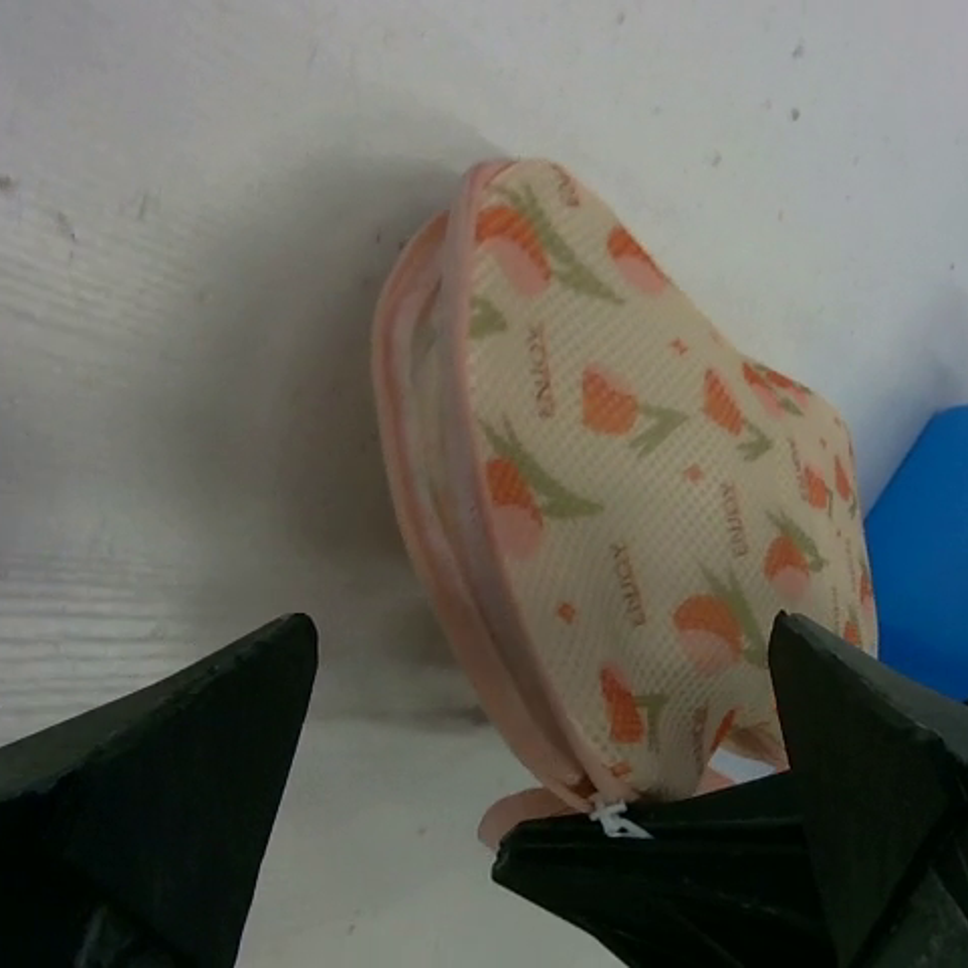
- how much to nudge the hand left or right for the bag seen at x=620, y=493
- 1.5cm to the right
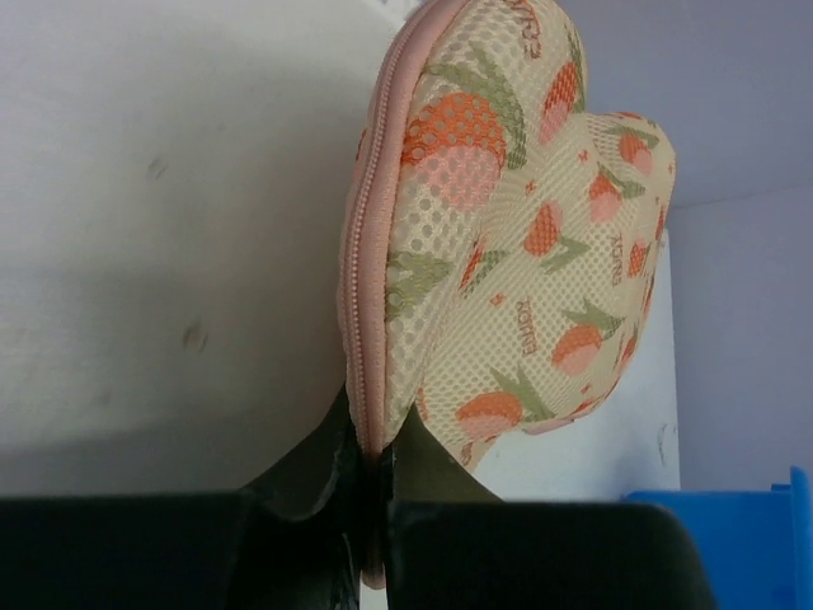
- how much to nudge the hand left or right for the blue tub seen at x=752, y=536
A: 23.9cm to the left
B: 23.9cm to the right
- B: 23.9cm to the right
